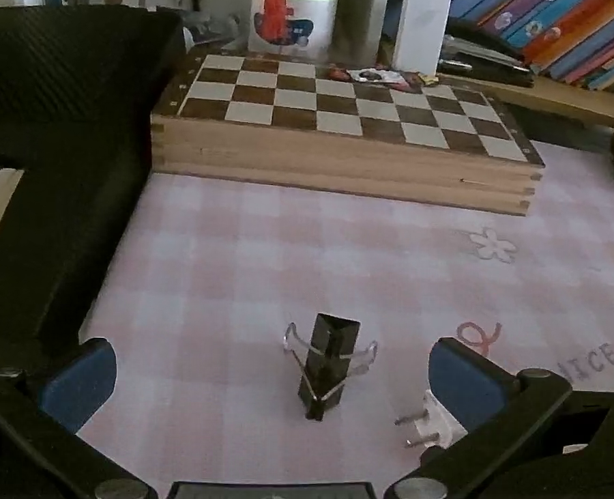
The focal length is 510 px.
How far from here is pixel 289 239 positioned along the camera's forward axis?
318 mm

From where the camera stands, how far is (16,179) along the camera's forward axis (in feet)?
0.95

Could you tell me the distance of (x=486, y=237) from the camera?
347 mm

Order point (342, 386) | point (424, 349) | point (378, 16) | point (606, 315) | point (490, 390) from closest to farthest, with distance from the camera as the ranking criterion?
point (490, 390)
point (342, 386)
point (424, 349)
point (606, 315)
point (378, 16)

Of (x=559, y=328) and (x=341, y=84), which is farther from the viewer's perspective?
(x=341, y=84)

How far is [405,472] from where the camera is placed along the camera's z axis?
0.687 feet

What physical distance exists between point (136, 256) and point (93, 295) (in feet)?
0.12

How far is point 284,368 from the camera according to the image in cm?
24.5

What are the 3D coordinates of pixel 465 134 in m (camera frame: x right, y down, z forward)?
(0.120, -0.084, 0.363)

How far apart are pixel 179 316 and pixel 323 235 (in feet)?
0.36

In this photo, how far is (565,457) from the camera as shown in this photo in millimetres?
65

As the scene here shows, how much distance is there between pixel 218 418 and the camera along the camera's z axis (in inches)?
8.61

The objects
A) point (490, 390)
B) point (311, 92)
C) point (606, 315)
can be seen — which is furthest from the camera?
point (311, 92)

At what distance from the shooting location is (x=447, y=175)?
35.0cm

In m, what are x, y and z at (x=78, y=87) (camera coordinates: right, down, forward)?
(-0.169, -0.120, 0.340)

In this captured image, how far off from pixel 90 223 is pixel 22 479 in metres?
0.24

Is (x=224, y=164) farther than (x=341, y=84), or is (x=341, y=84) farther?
(x=341, y=84)

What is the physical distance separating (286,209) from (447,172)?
11.7 centimetres

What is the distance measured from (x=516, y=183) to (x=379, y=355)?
0.603 feet

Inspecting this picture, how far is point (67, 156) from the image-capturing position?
0.982 feet

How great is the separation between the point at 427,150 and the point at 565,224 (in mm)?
141

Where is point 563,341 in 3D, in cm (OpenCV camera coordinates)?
(15.7, 5.7, 28.0)

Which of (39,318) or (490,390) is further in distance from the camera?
(39,318)
